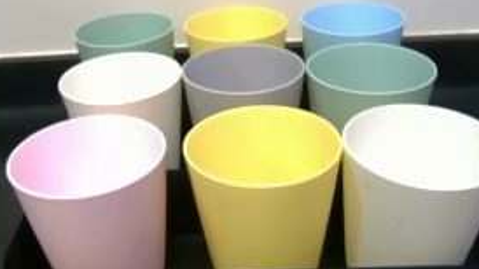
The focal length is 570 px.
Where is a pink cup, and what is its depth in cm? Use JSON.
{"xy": [86, 173], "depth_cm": 29.1}
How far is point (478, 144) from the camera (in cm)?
26.5
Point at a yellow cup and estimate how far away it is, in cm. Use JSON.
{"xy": [261, 151], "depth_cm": 30.6}
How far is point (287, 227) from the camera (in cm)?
25.9
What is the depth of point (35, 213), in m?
0.246
